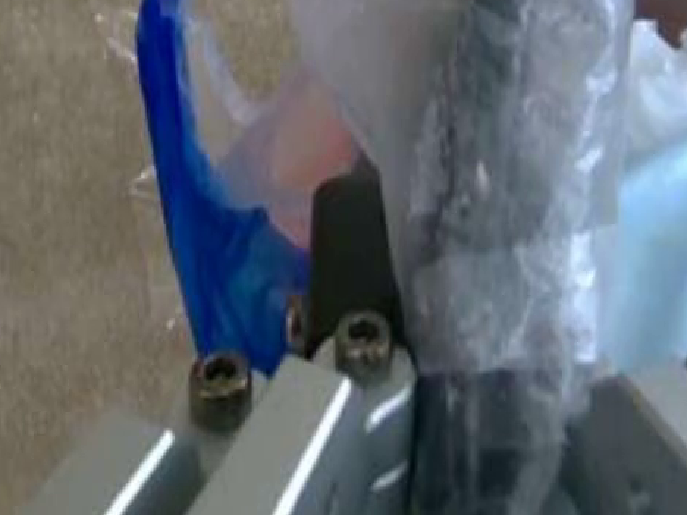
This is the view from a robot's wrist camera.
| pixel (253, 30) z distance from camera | 478 millimeters. |
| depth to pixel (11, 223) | 424 millimeters. |
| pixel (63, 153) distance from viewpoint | 437 millimeters. |
